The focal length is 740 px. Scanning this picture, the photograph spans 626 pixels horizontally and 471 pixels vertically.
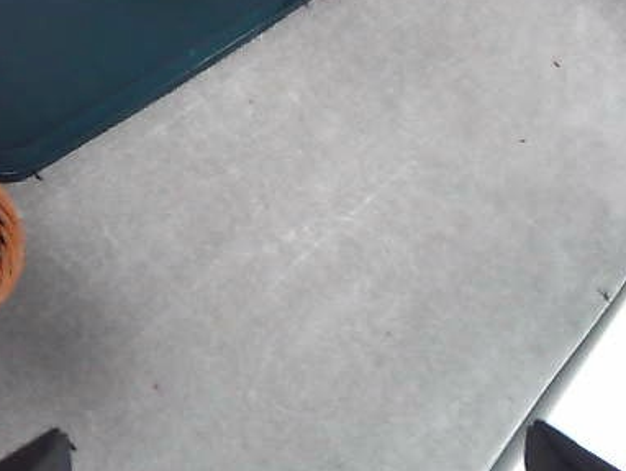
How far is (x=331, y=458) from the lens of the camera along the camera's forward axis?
0.350 m

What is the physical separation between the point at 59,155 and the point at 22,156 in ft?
0.054

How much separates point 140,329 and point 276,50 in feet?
0.587

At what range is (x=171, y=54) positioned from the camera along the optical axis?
387mm

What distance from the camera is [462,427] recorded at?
383 millimetres

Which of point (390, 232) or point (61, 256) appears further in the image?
point (390, 232)

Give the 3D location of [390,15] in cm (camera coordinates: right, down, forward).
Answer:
(4.8, -13.5, 46.6)

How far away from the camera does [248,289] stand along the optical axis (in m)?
0.363

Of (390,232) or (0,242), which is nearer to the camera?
(0,242)

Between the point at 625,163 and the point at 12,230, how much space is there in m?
0.397

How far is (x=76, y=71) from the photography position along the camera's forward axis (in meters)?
0.362

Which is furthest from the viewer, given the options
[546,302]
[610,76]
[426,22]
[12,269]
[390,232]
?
[610,76]

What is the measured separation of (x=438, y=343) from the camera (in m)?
0.396

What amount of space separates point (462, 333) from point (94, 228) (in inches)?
7.91

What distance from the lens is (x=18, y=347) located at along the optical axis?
311 mm

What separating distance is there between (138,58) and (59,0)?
46 millimetres

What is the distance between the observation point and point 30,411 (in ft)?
0.999

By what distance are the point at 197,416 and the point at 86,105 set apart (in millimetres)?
156

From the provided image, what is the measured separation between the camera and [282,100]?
0.410 m

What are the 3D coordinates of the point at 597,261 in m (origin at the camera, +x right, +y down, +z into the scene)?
(0.175, 0.016, 0.462)

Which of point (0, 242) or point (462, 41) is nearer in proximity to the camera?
point (0, 242)

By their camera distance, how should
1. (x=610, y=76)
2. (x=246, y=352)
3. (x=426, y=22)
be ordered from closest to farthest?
(x=246, y=352)
(x=426, y=22)
(x=610, y=76)

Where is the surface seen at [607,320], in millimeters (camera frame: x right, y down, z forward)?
(176, 51, 448)
